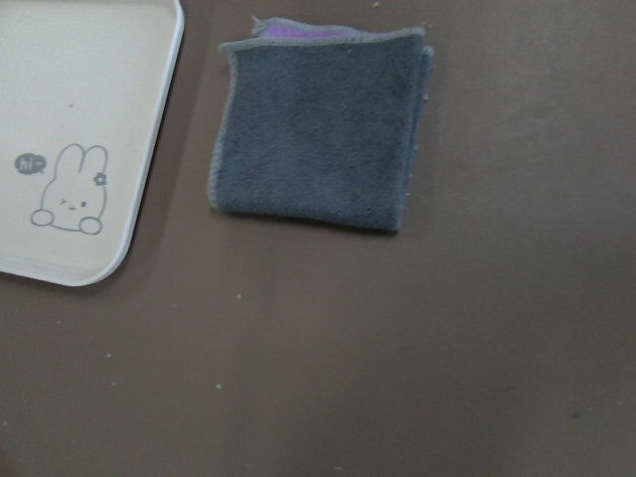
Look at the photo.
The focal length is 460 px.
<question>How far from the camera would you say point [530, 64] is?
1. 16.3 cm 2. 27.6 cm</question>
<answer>2</answer>
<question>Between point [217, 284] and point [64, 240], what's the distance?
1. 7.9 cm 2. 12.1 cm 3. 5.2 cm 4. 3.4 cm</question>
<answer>2</answer>
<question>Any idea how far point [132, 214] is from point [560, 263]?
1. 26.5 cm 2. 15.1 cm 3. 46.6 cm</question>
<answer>1</answer>
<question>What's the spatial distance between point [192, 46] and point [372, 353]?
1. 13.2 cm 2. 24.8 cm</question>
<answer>2</answer>
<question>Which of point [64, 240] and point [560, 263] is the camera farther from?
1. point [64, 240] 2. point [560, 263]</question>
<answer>1</answer>
